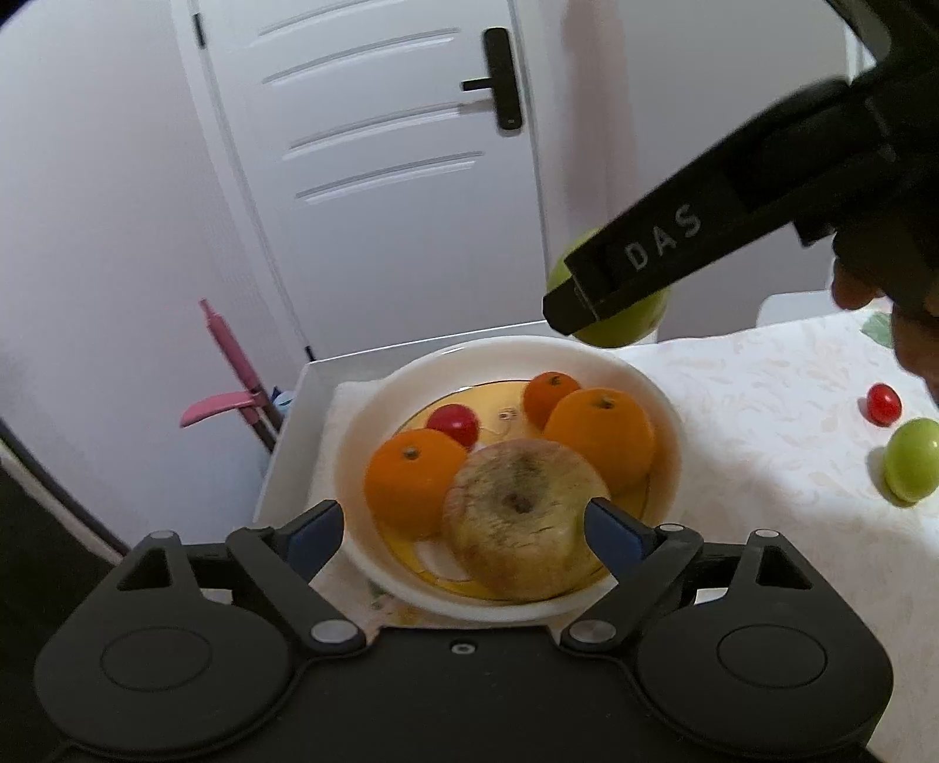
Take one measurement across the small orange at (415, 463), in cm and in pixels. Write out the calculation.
Physical size ≈ 5.3 cm
Edge pixels: (392, 527), (429, 429)
Size in the image = √((429 − 392)² + (527 − 429)²) = 105 px
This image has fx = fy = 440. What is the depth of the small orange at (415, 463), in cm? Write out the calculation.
Distance from the camera = focal length × physical size / size in the image = 440 × 5.3 / 105 = 22.2 cm
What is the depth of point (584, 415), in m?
0.209
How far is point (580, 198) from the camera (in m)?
1.045
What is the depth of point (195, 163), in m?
0.796
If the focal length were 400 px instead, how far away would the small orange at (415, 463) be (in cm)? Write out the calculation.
Distance from the camera = focal length × physical size / size in the image = 400 × 5.3 / 105 = 20.2 cm
